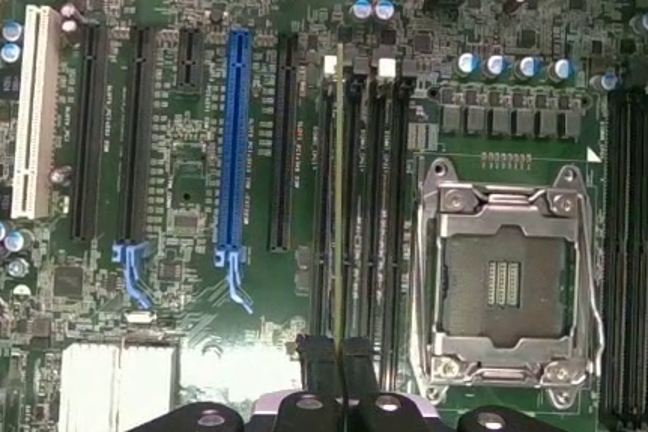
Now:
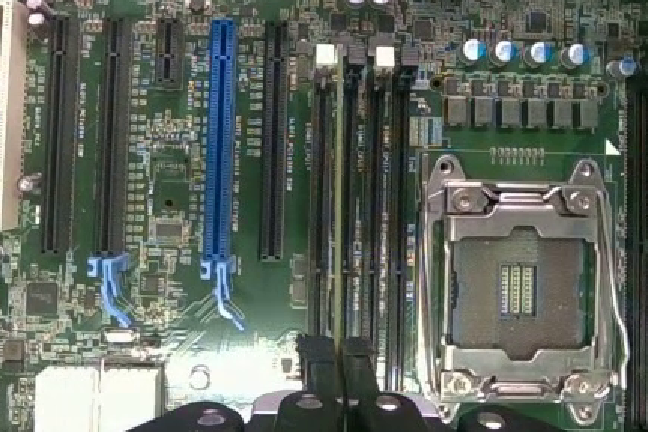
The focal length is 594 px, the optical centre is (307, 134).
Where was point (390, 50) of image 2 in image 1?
[391, 61]
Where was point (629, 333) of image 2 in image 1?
[604, 325]
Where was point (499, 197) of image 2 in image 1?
[489, 198]
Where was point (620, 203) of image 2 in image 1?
[599, 207]
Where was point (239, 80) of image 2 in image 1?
[253, 86]
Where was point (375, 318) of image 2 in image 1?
[372, 306]
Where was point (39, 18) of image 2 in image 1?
[72, 25]
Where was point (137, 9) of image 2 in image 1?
[161, 19]
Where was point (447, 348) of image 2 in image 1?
[437, 335]
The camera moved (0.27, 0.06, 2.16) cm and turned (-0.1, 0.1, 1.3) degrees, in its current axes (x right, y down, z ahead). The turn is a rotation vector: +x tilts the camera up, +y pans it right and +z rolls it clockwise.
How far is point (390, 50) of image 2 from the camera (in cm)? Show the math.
In image 1: (391, 61)
Lens distortion: small
Without the rotation = (391, 61) rotated by (0.1, -0.1, -1.3) degrees = (388, 58)
Parallax in y = 58 - 50 = 8 px, too small to triangulate
Estimated depth ~ 21.6 cm
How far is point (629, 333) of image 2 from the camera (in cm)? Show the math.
In image 1: (604, 325)
Lens distortion: small
Without the rotation = (604, 325) rotated by (0.1, -0.1, -1.3) degrees = (607, 317)
Parallax in x = 607 - 629 = -22 px
Pixels from centre = 607 - 307 = 300 px
Depth = (focal length * move right - pixels from centre * move ahead) / parallax = (594 * 0.27 - 300 * 2.16) / (-22) = (160.38 - 648) / (-22) = -487.62 / (-22) = 22.2 cm
